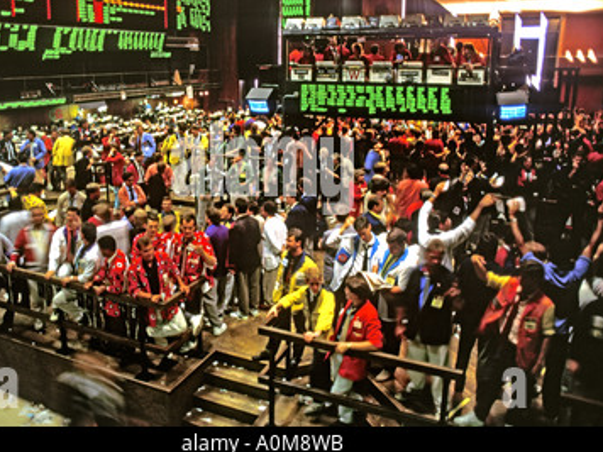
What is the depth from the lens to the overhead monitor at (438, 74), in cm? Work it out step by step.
Opposite edges: (425, 75), (453, 75)
True size across the line of sight: about 37.3 cm
Size in pixels = 453 - 425 = 28 px
Focal length: about 520 px
Distance from the camera = focal length * true size / size in pixels = 520 * 37.3 / 28 = 692.7 cm
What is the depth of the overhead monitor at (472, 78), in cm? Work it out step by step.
Opposite edges: (456, 77), (485, 77)
True size across the line of sight: about 39.8 cm
Size in pixels = 485 - 456 = 29 px
Distance from the camera = focal length * true size / size in pixels = 520 * 39.8 / 29 = 713.7 cm
